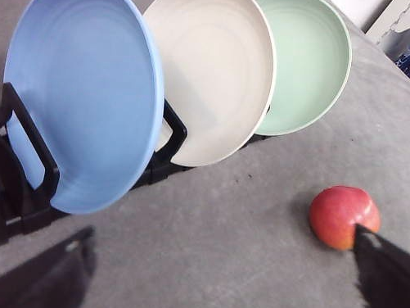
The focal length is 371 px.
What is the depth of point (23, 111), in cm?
32.6
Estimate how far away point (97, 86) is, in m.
0.337
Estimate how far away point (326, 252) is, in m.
0.469
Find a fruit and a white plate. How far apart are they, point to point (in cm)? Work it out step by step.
Fruit: at (345, 215), depth ≈ 43.7 cm
White plate: at (214, 74), depth ≈ 42.7 cm
Offset across the image ≈ 22.4 cm
Depth offset = 43.7 − 42.7 = 1.0 cm
Straight-line distance = √(offset across the image² + depth offset²) = √(22.4² + 1.0²) = 22.4 cm
